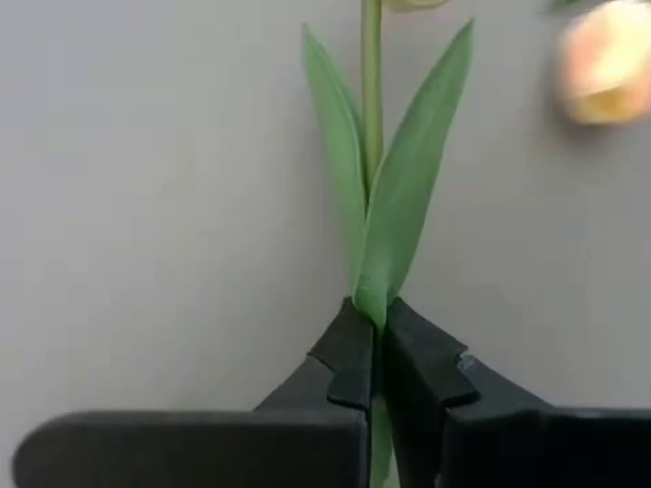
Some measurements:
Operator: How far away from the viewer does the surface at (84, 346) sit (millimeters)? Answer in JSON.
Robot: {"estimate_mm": 129}
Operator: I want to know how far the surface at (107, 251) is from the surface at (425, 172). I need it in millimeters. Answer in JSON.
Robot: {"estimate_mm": 97}
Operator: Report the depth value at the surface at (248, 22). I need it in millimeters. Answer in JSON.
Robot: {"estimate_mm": 151}
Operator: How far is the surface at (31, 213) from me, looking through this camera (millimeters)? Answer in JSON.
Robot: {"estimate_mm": 132}
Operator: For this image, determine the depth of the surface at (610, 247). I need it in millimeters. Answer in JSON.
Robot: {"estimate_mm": 161}
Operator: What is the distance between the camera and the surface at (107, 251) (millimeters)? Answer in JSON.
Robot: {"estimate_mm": 134}
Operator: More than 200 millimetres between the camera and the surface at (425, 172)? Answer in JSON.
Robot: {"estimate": false}
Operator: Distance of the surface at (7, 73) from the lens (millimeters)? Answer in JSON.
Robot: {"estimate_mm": 137}
